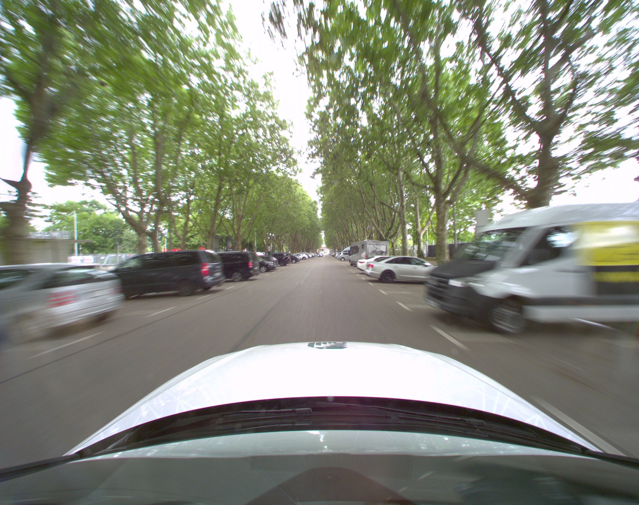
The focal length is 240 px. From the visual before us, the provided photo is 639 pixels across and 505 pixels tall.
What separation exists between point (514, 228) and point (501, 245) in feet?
4.84

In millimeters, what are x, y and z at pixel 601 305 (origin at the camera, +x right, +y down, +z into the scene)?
(5258, 1018, 4530)

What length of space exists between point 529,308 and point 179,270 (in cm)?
1119

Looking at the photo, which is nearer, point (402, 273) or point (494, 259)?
point (494, 259)

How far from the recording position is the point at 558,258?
459 centimetres

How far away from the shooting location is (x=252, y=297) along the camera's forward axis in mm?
8727

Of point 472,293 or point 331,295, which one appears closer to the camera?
point 472,293

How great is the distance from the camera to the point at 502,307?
15.1 ft

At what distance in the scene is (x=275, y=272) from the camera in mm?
21653

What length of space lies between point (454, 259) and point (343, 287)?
545cm

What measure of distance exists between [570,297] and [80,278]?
10.2m

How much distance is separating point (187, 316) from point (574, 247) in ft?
28.7

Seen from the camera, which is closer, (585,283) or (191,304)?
(585,283)

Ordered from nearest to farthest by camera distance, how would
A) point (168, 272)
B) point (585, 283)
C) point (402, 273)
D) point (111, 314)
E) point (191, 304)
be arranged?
point (585, 283), point (111, 314), point (191, 304), point (168, 272), point (402, 273)

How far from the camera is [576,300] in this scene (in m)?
4.55

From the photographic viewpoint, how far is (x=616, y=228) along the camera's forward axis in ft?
15.3

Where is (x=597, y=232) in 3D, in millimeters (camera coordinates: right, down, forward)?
(5315, -348, 4650)

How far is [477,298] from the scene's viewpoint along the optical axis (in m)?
4.56

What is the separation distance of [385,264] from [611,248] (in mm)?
8171

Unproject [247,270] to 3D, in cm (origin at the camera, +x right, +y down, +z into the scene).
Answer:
(-473, 118, 1486)

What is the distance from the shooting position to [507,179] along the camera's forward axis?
821 centimetres

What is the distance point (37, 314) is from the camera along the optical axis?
15.8 ft

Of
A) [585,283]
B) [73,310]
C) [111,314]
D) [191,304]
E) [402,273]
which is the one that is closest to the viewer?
[585,283]
